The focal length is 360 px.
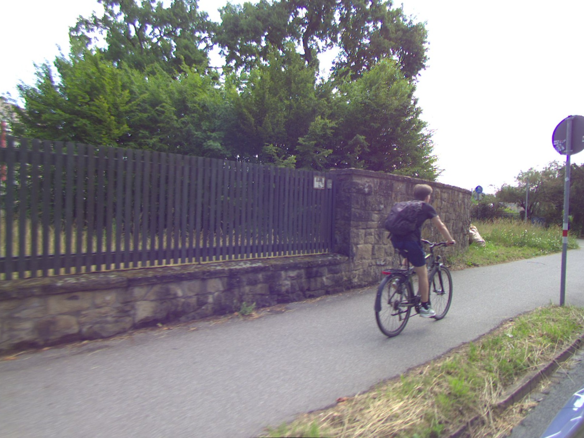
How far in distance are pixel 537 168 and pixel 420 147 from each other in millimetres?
12258

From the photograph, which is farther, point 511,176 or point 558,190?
point 511,176

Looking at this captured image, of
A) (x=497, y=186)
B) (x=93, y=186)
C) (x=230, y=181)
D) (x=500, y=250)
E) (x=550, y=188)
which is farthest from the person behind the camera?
(x=497, y=186)

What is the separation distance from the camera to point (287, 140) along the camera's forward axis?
1713 centimetres

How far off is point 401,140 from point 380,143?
2.53 metres

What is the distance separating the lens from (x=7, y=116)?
1672 cm

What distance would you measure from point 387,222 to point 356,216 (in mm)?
1952

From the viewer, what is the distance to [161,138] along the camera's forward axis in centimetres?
1731

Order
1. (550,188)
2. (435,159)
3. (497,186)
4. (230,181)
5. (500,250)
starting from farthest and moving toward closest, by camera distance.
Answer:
(497,186)
(550,188)
(435,159)
(500,250)
(230,181)

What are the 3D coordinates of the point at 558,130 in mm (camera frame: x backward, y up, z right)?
(-5681, 1342, 4219)

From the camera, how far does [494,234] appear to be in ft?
47.5

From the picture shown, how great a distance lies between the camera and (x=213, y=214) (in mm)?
4754

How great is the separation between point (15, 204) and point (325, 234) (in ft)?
13.6

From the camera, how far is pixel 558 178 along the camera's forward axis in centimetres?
2388

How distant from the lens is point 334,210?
618cm

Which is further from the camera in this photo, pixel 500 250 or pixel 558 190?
pixel 558 190

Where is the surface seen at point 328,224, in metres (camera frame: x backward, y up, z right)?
(-6.15, -0.09, 0.63)

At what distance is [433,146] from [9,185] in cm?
1921

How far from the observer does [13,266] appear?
3.45 m

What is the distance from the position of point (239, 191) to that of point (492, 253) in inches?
356

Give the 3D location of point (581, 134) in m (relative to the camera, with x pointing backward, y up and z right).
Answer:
(-5.42, 1.23, 4.37)

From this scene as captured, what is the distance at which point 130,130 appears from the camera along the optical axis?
16.8 metres

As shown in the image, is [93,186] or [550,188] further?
[550,188]
